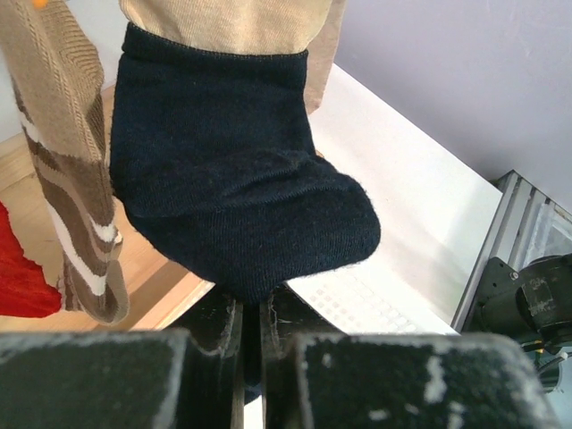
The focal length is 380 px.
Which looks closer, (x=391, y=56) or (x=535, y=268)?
(x=535, y=268)

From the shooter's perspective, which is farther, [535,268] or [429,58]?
[429,58]

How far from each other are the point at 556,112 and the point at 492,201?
0.161 meters

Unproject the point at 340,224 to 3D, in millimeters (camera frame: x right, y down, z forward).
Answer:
(15, 3, 111)

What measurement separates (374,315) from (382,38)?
47.8 centimetres

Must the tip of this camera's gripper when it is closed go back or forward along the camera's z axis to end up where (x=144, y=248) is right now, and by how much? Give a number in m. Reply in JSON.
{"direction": "forward", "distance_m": 0.254}

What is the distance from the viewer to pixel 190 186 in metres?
0.110

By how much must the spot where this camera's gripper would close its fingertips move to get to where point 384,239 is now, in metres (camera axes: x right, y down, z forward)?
(0.146, 0.015, 0.386)

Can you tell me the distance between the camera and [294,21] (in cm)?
14.0

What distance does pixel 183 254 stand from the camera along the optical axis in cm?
11.4

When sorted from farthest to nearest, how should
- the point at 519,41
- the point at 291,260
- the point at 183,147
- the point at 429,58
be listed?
1. the point at 429,58
2. the point at 519,41
3. the point at 183,147
4. the point at 291,260

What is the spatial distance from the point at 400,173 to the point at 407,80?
0.202 meters

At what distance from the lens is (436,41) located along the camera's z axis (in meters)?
0.639

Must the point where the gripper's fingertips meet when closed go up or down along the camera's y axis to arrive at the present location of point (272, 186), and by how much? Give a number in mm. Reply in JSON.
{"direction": "up", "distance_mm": 27}

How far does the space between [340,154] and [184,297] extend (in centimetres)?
33.8

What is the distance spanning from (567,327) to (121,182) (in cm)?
46.7

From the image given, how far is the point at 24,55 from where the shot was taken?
8.4cm

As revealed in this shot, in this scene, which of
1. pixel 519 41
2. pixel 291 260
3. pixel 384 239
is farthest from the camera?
pixel 519 41

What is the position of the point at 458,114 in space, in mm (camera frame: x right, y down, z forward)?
(300, -175, 696)

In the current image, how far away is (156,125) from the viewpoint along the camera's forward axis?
12.8 cm

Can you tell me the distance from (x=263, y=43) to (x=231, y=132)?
1.42 inches

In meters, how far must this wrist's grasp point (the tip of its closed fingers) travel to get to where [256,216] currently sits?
0.043

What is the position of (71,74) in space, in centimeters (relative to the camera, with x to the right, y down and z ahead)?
(-5.3, -3.4, 9.0)

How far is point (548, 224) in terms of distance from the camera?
666mm

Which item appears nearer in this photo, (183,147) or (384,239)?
(183,147)

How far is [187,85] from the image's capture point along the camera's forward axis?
133 mm

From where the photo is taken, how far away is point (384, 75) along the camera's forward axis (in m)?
0.715
